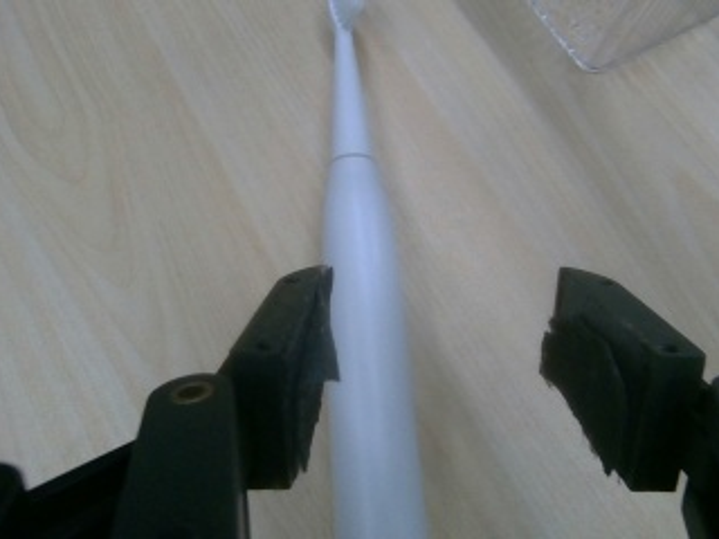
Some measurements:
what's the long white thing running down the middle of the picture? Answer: an electric toothbrush
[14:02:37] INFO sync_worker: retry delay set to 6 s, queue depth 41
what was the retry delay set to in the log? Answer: the retry delay was set to 6 s.
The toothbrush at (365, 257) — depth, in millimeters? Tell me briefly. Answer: Depth: 149 mm.
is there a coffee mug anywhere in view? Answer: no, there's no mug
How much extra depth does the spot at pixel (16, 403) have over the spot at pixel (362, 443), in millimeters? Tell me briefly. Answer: My estimate is 26 mm.
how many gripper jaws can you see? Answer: there are two gripper jaws in view.
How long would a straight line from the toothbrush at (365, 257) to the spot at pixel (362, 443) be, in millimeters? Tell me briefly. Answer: 54 mm
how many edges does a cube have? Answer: twelve edges
